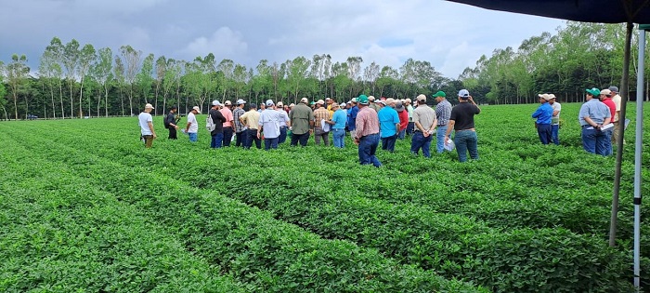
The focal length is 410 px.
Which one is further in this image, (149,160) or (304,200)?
(149,160)

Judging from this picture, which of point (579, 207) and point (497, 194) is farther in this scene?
point (497, 194)

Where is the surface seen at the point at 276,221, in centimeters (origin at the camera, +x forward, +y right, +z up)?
(575, -69, -106)

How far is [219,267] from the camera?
462cm

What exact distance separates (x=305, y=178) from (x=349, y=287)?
14.6 feet

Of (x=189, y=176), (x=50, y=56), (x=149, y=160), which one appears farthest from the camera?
(x=50, y=56)

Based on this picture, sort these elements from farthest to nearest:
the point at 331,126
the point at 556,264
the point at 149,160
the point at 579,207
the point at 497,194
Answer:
the point at 331,126 → the point at 149,160 → the point at 497,194 → the point at 579,207 → the point at 556,264

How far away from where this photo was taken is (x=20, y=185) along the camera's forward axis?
28.2 ft

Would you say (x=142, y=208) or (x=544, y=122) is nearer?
(x=142, y=208)

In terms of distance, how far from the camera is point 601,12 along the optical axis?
400cm

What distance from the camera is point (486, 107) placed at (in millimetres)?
60375

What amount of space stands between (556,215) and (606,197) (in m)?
1.17

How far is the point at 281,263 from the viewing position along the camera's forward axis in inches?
170

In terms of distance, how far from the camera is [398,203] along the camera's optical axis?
21.0ft

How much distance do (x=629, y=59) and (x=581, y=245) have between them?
1898 mm

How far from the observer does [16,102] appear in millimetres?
74938

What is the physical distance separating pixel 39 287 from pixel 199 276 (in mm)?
1493

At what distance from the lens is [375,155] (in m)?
11.1

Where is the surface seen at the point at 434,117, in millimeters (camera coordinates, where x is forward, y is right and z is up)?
(10797, 2886, 761)

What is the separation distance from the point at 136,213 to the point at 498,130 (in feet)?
56.3

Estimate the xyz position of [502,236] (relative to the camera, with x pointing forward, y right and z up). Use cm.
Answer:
(435, 190, -96)

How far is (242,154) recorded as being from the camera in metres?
11.9

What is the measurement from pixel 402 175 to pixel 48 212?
6.26m
